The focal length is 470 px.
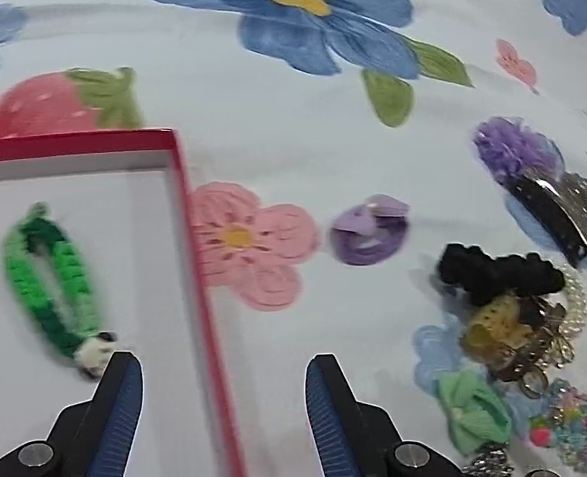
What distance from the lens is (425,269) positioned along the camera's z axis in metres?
0.280

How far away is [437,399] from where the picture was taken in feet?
0.764

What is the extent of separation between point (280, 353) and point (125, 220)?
10.6 cm

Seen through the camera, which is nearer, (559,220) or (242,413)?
(242,413)

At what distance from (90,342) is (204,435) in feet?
0.205

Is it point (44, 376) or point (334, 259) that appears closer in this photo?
point (44, 376)

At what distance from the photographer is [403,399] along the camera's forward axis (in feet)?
0.745

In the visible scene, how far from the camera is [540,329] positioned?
233 millimetres

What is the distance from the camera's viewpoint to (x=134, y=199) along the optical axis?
0.803ft

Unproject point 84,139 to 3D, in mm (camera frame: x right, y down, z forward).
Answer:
(-112, -55, 232)

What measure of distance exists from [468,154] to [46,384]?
350mm

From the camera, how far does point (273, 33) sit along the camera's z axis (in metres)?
0.358

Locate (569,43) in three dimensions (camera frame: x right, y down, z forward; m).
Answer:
(0.410, -0.276, 0.550)

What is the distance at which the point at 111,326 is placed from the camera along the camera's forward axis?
0.201 m

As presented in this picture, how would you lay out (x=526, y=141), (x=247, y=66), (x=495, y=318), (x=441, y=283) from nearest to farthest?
(x=495, y=318)
(x=441, y=283)
(x=247, y=66)
(x=526, y=141)

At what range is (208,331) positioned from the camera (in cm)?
18.9

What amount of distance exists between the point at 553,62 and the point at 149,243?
1.983ft

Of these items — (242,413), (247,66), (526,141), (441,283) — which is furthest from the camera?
(526,141)

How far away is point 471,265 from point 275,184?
12.6 cm

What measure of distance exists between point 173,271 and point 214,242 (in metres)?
0.030

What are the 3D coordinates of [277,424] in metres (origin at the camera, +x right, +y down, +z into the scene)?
(-0.005, 0.083, 0.199)

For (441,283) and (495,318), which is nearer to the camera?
(495,318)

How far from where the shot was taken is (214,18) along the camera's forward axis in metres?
0.344
